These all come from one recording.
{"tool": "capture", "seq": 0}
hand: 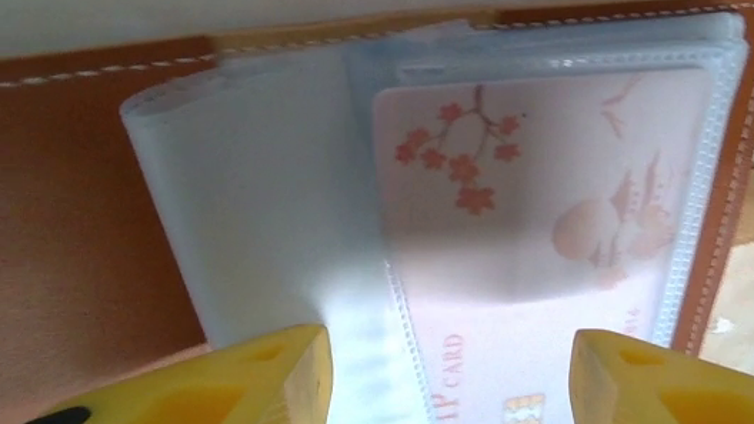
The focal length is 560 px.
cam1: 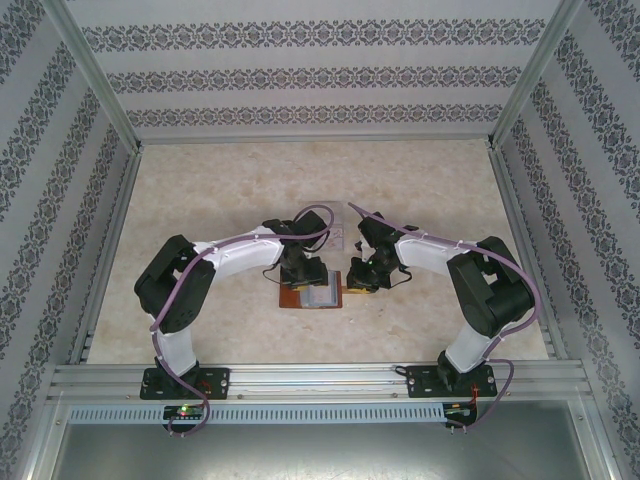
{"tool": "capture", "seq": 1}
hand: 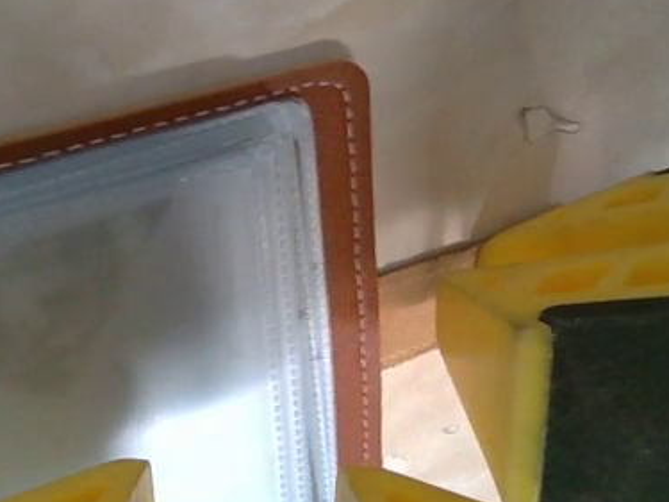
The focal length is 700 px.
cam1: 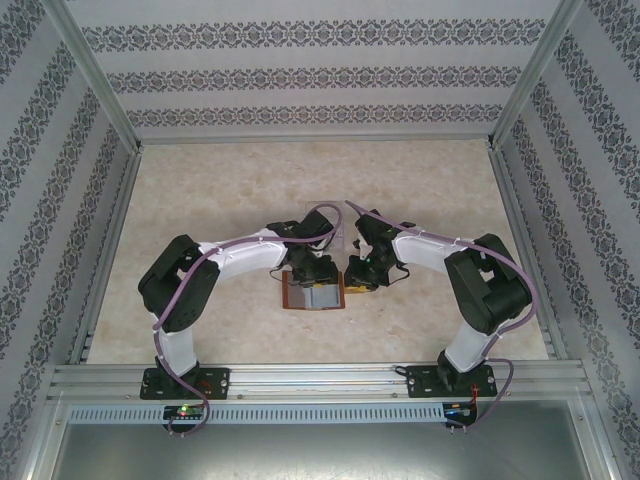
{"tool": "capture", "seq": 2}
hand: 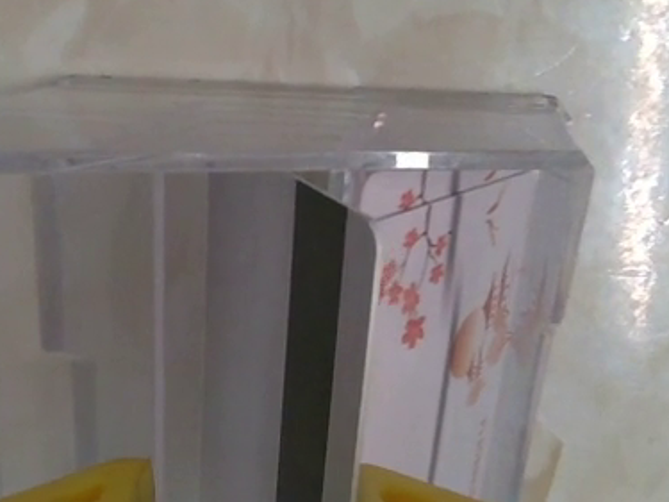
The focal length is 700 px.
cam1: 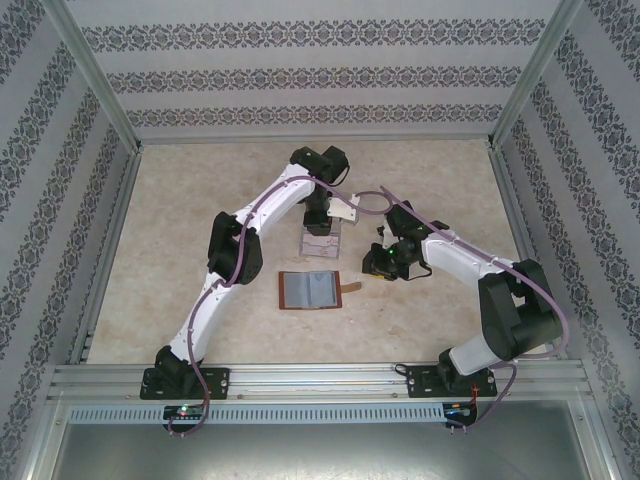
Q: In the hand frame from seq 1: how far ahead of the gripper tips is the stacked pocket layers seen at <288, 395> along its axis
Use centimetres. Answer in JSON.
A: {"answer_cm": 2.4}
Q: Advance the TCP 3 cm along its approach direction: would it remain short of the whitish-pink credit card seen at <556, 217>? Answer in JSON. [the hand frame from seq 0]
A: {"answer": false}
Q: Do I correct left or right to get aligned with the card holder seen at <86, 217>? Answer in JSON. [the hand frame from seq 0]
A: {"answer": "left"}
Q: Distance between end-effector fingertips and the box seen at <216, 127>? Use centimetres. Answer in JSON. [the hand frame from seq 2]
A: {"answer_cm": 6.2}
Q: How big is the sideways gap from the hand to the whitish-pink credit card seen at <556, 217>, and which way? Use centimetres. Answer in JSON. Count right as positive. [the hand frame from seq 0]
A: {"right_cm": 1.8}
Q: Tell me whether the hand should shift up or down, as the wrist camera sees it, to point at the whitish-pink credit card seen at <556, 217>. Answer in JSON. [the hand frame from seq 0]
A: {"answer": "up"}
